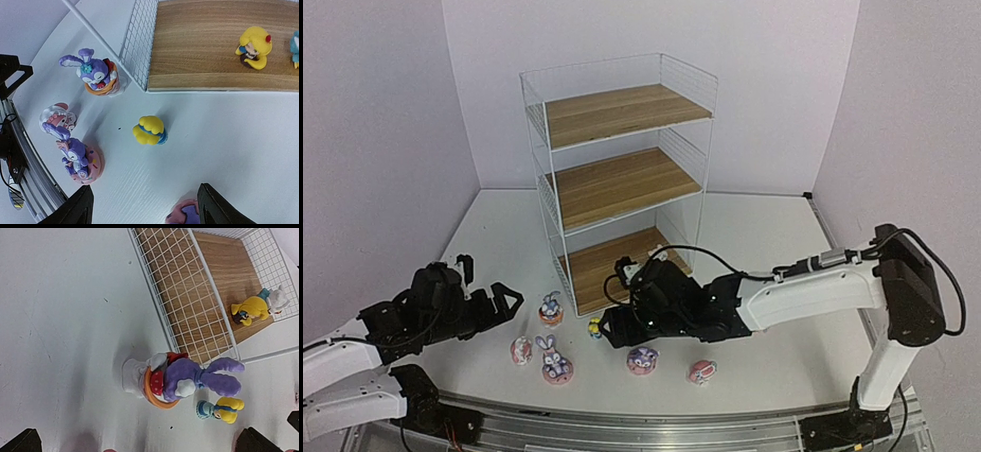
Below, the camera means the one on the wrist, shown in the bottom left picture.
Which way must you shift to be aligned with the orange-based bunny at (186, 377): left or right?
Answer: Right, judging by the image.
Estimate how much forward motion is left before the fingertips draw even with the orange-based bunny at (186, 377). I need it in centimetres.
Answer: Something like 7.7 cm.
